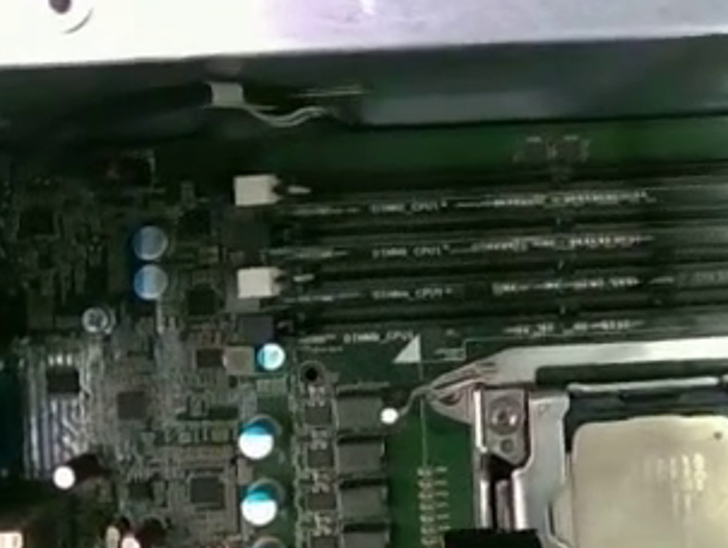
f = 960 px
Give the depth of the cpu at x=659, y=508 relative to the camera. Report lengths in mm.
218 millimetres
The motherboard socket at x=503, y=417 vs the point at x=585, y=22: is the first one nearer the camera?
no
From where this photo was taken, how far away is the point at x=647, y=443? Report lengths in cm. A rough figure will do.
22 centimetres
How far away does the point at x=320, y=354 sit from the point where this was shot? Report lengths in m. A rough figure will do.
0.23 metres
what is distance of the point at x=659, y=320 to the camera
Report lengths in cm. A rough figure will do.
22 centimetres
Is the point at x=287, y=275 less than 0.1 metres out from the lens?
no
